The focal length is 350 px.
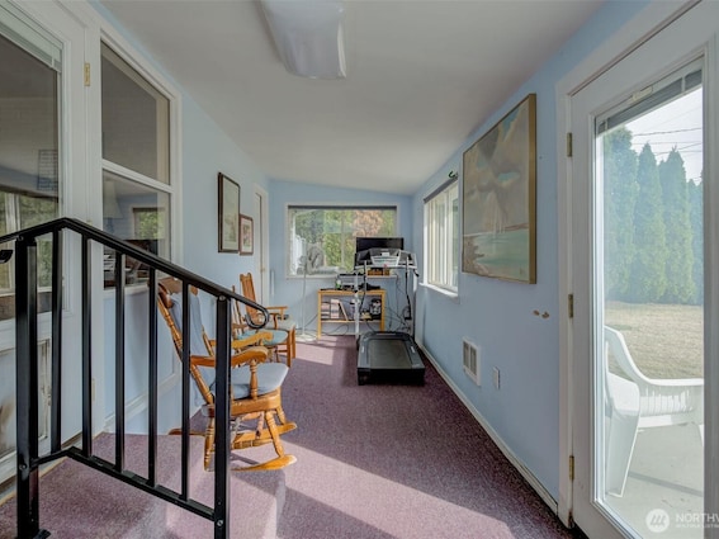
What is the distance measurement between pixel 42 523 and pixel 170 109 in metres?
2.10

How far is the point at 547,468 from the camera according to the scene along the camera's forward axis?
1707mm

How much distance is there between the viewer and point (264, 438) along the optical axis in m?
2.13

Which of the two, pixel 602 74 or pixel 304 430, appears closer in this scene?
pixel 602 74

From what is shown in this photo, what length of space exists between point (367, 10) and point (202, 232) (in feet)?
6.31

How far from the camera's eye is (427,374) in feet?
11.7

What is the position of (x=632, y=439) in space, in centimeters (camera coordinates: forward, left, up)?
(131, -101, -63)

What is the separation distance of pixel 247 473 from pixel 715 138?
2.08 metres

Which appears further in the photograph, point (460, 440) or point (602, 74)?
point (460, 440)

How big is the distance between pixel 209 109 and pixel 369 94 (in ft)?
4.15

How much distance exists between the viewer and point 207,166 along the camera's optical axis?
108 inches

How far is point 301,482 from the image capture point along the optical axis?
6.02ft

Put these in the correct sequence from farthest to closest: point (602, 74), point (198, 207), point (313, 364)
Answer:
point (313, 364) → point (198, 207) → point (602, 74)

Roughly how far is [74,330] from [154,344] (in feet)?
2.07

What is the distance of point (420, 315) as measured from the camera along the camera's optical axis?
4637 mm

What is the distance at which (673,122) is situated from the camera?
1.10 m

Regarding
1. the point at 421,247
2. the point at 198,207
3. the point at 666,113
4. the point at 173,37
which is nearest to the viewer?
the point at 666,113

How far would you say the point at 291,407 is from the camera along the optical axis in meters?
2.76

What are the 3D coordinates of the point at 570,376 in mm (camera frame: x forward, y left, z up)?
(1532, -917, -465)

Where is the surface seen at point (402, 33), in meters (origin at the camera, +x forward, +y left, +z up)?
(1.54, -0.19, 1.04)

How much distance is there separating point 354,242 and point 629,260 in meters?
4.33

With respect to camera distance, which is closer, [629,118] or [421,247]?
[629,118]

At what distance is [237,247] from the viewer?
3555 mm
